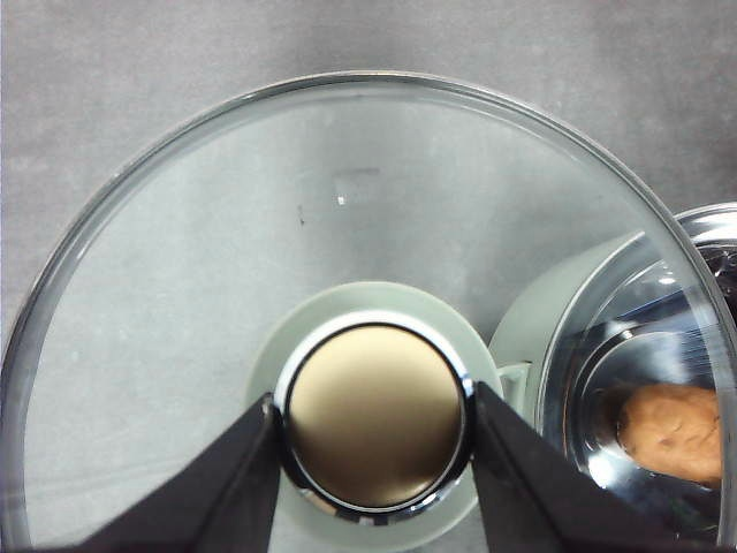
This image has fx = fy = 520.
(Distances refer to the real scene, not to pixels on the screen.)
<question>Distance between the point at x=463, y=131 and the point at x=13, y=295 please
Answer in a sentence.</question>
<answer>I'd say 36.4 cm.</answer>
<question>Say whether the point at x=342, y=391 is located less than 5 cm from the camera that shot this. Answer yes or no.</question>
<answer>no</answer>
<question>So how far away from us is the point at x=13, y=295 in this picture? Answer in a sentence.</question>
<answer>That's 38.8 cm.</answer>
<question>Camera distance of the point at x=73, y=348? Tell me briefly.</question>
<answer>Close to 38.3 cm.</answer>
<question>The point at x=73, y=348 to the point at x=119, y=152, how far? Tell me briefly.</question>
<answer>Roughly 15.4 cm in a straight line.</answer>
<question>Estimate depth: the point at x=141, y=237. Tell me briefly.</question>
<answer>Close to 40.3 cm.</answer>
